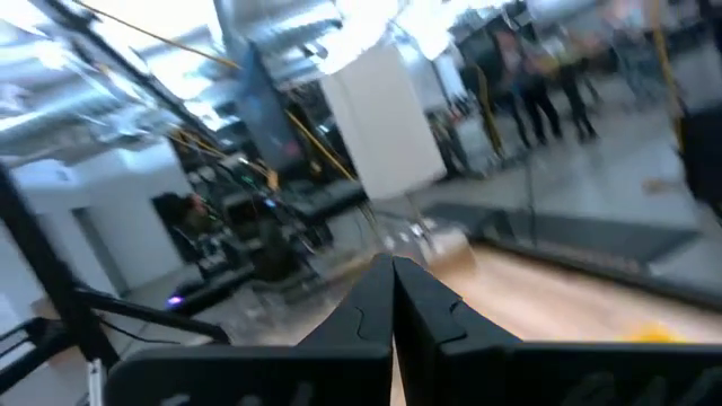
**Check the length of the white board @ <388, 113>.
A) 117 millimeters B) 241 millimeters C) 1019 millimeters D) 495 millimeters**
B

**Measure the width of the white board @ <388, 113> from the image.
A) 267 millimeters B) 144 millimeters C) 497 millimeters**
B

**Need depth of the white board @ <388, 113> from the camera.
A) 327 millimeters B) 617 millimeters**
B

